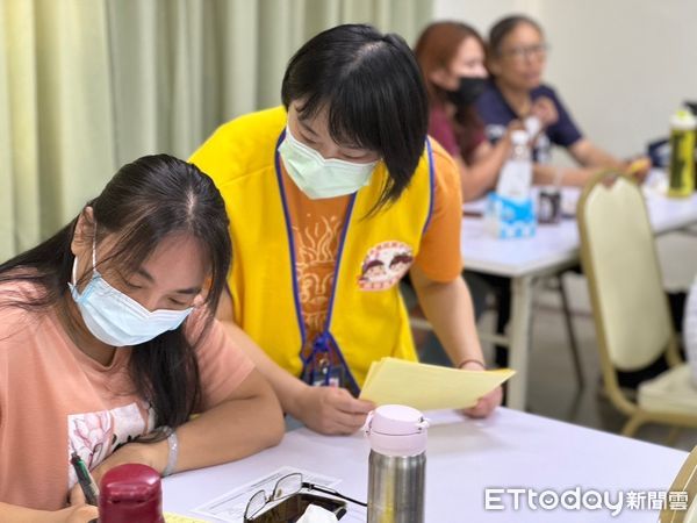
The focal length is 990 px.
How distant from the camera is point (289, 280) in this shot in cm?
166

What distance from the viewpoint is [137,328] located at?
1.28m

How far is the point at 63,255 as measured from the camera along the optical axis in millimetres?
1331

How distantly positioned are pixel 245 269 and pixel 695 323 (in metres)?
1.37

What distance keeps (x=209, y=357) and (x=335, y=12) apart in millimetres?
1827

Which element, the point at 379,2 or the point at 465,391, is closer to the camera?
the point at 465,391

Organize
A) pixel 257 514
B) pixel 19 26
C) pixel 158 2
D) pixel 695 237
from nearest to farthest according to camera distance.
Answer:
pixel 257 514
pixel 19 26
pixel 158 2
pixel 695 237

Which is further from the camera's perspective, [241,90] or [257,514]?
[241,90]

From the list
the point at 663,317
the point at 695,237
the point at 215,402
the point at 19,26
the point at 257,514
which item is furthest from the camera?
the point at 695,237

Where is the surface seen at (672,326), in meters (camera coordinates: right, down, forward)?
(1.00, 0.20, 3.08)

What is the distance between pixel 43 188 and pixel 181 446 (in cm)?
113

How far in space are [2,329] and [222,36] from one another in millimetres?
1636

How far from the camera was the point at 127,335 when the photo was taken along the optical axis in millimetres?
1290

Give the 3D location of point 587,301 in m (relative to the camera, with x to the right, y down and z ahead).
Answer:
(1.19, 0.20, 4.97)

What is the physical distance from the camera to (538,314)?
5.12m

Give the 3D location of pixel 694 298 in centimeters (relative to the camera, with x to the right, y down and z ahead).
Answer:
(88, 9, 254)

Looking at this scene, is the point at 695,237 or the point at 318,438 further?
the point at 695,237

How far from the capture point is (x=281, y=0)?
279 centimetres

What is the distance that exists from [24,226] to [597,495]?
144 cm

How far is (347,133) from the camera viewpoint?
4.73 ft

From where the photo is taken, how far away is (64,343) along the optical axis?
4.29ft

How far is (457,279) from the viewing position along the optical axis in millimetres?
1854

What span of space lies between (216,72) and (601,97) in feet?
8.52
